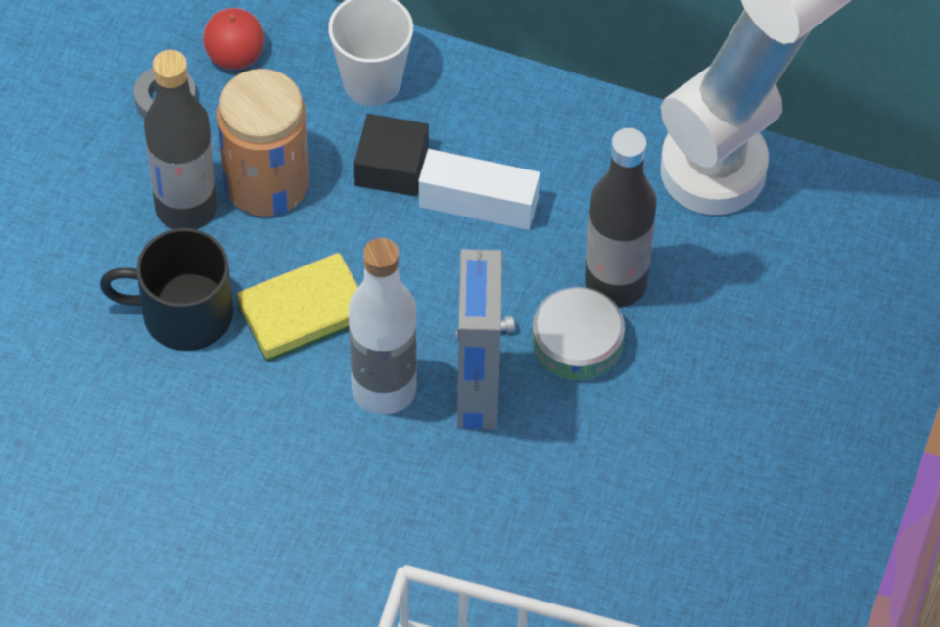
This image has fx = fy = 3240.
Is the jar small enough across to fit a 0.2 metres opening? Write 1 for yes and 0 for no.
1
How far do you reckon the bottle @ (382, 334) is from the jar @ (263, 142)? Answer in meters.
0.24 metres
Between the sponge @ (299, 307) and the block @ (479, 189), how far is it? Answer in meters.
0.21 metres
Determine the physical width of the block @ (479, 189). Answer in meters.
0.06 metres
Need the block @ (479, 189)'s length. Answer in meters.
0.11 metres
